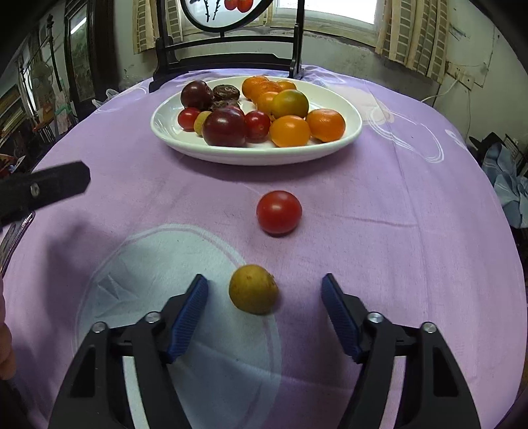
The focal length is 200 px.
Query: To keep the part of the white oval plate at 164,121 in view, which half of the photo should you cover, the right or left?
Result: Right.
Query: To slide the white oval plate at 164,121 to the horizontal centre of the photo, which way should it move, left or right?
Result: Right.
